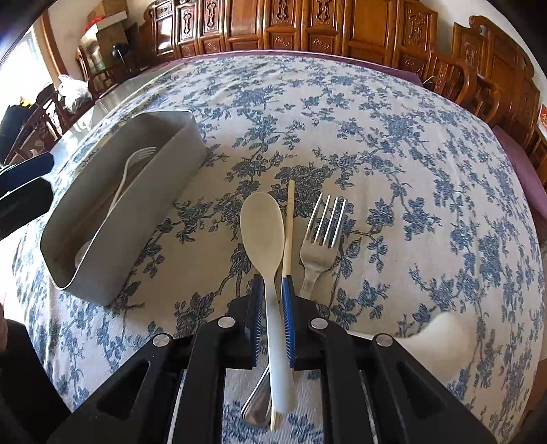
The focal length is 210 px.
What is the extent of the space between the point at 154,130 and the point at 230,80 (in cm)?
22.1

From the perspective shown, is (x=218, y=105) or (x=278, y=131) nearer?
(x=278, y=131)

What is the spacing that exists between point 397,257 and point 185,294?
6.69 inches

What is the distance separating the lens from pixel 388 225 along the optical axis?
0.533 ft

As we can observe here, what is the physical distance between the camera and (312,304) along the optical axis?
9.6 centimetres

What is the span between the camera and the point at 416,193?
0.177 m

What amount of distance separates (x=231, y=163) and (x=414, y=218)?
0.624ft

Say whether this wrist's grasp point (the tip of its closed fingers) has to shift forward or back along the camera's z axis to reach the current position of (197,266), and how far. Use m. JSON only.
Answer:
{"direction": "forward", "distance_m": 0.028}

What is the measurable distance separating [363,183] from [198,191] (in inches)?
6.34

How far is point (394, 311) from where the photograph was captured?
0.128 m

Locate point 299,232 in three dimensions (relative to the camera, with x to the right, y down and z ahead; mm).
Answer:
(22, 1, 165)

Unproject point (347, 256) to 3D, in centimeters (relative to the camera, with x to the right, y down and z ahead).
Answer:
(5.7, 2.0, 15.3)

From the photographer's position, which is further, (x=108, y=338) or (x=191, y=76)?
(x=191, y=76)

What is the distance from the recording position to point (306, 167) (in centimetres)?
20.0

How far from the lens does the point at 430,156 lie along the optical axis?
8.01 inches

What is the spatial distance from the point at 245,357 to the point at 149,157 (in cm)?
26.7

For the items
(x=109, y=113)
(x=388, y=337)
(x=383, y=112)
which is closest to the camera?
(x=388, y=337)

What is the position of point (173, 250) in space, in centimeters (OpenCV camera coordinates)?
(-8.4, 1.7, 16.5)

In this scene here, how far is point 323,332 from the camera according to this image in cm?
7.2

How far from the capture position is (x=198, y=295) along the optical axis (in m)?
0.146

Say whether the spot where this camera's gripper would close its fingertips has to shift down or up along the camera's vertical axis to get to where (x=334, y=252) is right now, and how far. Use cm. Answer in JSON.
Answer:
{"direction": "up", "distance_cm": 2.0}

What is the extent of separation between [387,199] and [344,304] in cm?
10.6

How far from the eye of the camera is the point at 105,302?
0.136 meters

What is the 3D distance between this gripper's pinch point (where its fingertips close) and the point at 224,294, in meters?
0.041

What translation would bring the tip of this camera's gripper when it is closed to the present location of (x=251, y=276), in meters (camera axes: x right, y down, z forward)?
(-0.016, -0.003, 0.022)

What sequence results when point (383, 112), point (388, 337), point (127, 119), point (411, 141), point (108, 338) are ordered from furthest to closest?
1. point (127, 119)
2. point (383, 112)
3. point (411, 141)
4. point (108, 338)
5. point (388, 337)

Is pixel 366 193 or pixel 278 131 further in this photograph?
pixel 278 131
